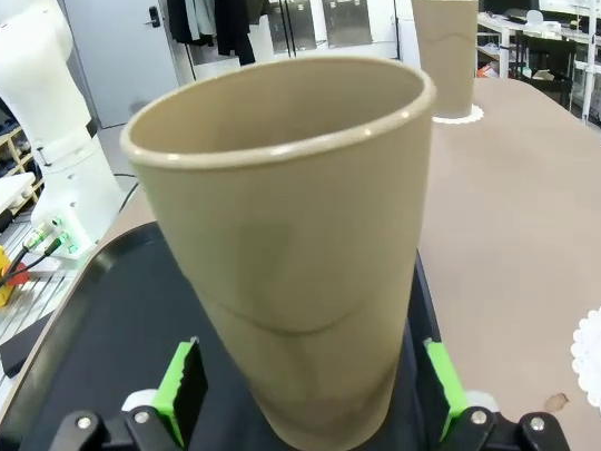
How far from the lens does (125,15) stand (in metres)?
3.15

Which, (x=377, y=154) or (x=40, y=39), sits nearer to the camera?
(x=377, y=154)

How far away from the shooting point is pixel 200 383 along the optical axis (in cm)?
12.8

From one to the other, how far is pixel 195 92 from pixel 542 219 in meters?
0.29

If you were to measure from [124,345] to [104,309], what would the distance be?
0.158 ft

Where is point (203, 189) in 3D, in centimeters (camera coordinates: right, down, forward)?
(-1.9, -0.7, 7.7)

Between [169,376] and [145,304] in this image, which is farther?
[145,304]

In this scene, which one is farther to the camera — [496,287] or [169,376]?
[496,287]

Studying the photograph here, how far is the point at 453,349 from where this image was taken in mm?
213

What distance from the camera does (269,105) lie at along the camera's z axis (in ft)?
0.47

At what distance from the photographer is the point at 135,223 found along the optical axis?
0.38 m

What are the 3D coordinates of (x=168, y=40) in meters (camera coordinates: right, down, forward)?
(-1.218, -1.740, 3.331)

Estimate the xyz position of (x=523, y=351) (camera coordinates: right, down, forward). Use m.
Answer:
(0.131, 0.072, 0.201)

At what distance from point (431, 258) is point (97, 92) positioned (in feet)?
13.99

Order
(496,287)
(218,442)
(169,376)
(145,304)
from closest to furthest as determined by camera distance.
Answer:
(169,376) → (218,442) → (496,287) → (145,304)

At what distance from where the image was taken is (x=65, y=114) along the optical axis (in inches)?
19.42

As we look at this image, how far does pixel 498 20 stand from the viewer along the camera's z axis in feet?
8.06

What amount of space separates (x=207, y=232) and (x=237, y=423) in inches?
5.87

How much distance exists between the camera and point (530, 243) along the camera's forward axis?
27.5 centimetres

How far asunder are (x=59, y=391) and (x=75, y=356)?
0.03m

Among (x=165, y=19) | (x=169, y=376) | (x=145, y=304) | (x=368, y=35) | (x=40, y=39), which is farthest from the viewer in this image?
(x=368, y=35)

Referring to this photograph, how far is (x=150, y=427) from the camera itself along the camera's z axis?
86 millimetres

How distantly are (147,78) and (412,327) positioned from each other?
3.96 meters
